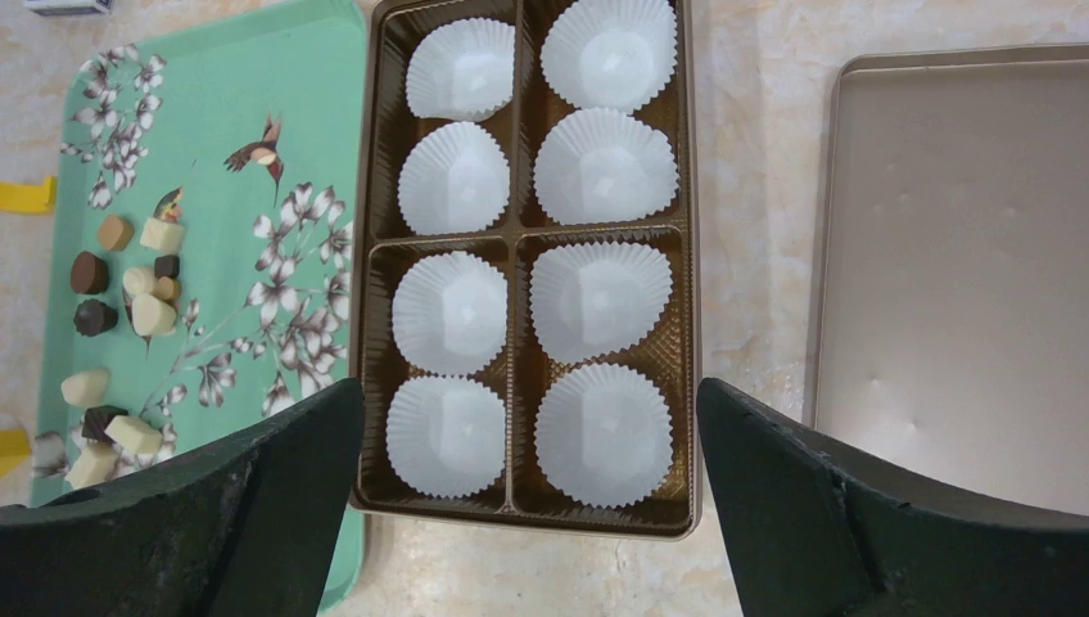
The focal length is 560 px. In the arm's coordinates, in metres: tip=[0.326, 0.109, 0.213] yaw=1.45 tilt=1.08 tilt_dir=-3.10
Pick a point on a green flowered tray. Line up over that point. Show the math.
Green flowered tray: pixel (213, 109)
Going straight down, the gripper lands at: (630, 405)
Gap right in the picture ≈ -0.336 m
Gap up in the picture ≈ 0.242 m
Picture right, in the arm's axes = (cos(yaw), sin(yaw)) = (cos(1.45), sin(1.45)) = (0.121, 0.993)
Picture up, in the arm's axes = (-sin(yaw), cos(yaw)) = (-0.993, 0.121)
Move = gap right * picture right + gap up * picture up = -0.336 * (0.121, 0.993) + 0.242 * (-0.993, 0.121) = (-0.281, -0.304) m
New position = tip + move = (0.326, 0.109) + (-0.281, -0.304) = (0.045, -0.195) m
Distance to move = sqrt((-0.281)^2 + (-0.304)^2) = 0.414 m
Lined up before moving (within 0.02 m)? 0.414 >= 0.02, so no
